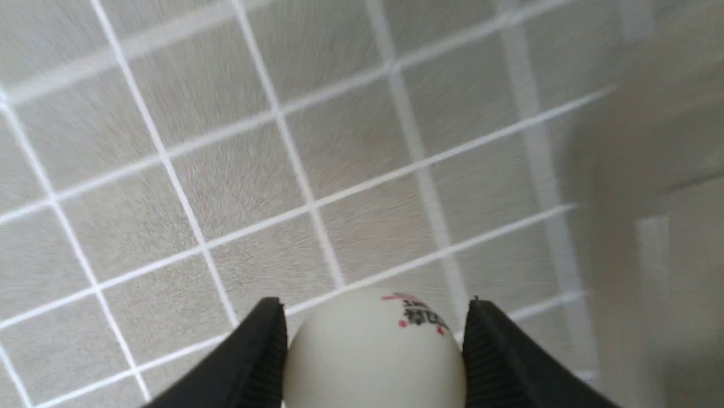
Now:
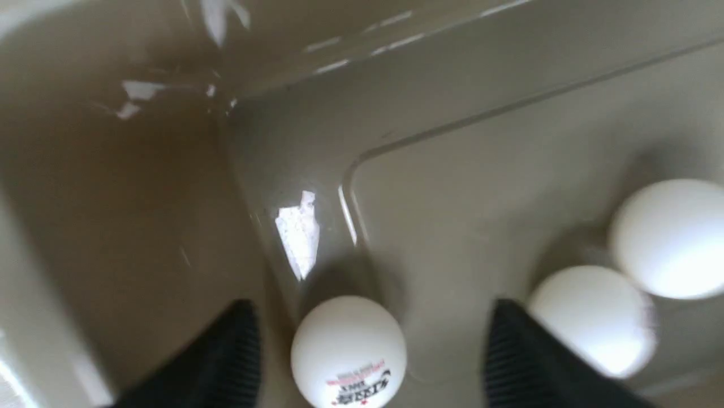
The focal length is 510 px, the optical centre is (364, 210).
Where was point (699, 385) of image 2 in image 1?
out of view
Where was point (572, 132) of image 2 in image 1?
out of view
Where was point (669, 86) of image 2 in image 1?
out of view
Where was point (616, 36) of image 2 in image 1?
out of view
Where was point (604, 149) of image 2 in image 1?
out of view
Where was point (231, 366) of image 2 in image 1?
on the gripper
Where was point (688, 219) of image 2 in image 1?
out of view
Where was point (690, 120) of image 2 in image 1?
out of view
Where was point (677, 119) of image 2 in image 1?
out of view
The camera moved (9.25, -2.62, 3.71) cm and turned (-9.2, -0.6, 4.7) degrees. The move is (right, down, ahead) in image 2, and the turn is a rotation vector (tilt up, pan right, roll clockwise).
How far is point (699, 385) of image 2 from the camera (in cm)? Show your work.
Same point in image 1: out of view, so can't triangulate
Depth by eye ≈ 21.4 cm
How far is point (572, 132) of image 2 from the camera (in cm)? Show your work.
Same point in image 1: out of view, so can't triangulate
Depth by eye ≈ 17.9 cm
